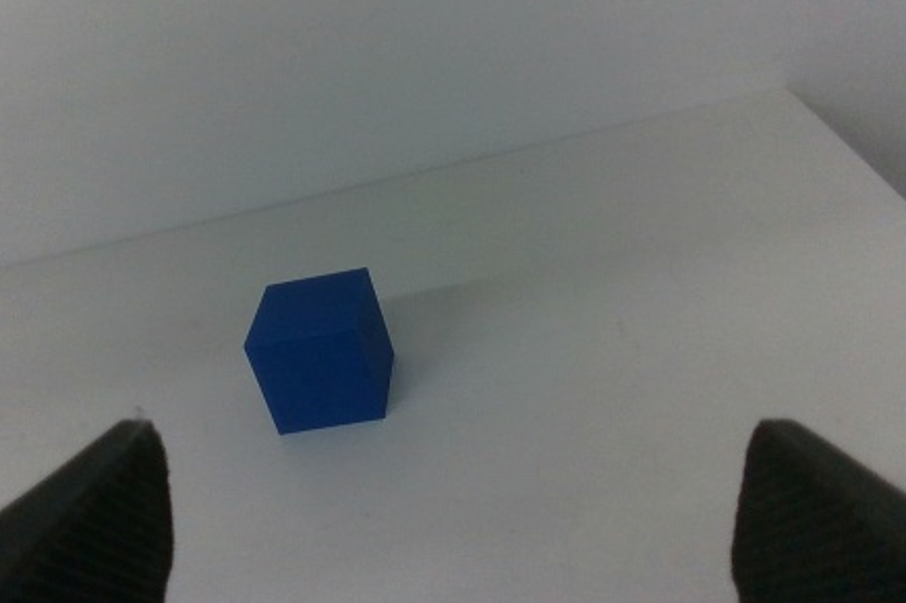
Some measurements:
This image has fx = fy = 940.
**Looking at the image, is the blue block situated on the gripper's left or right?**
I'd say left.

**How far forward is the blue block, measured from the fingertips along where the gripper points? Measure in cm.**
25.8 cm forward.

